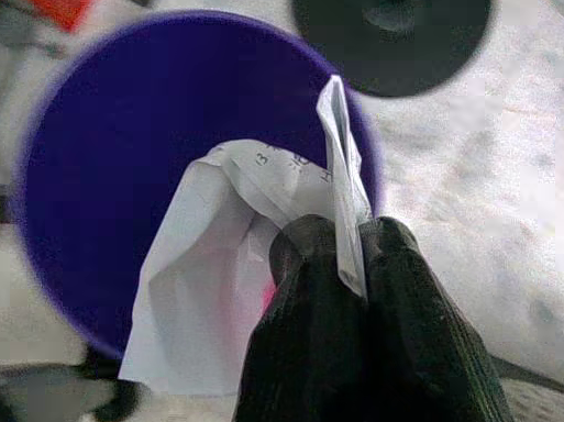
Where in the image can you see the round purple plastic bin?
(101,153)

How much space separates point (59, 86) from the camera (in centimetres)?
33.1

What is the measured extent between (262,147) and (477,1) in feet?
2.089

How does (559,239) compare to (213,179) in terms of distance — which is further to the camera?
(559,239)

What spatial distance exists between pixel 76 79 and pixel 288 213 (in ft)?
0.974

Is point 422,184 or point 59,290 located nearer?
point 59,290

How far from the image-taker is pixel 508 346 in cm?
62.8

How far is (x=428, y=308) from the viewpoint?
0.060 metres

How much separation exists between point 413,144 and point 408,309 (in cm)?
59.9

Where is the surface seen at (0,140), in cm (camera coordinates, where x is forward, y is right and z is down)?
(64.3, -38.8, -9.8)

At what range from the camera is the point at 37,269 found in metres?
0.327

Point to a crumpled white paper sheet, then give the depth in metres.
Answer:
[214,273], 0.126 metres

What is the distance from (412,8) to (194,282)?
611mm

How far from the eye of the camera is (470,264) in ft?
2.050

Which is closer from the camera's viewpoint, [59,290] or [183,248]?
[183,248]

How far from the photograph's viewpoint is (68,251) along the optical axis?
1.195 ft

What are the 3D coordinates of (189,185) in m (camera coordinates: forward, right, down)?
(0.122, -0.025, -0.007)

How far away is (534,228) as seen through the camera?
62.6 centimetres

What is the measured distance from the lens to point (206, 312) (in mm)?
124
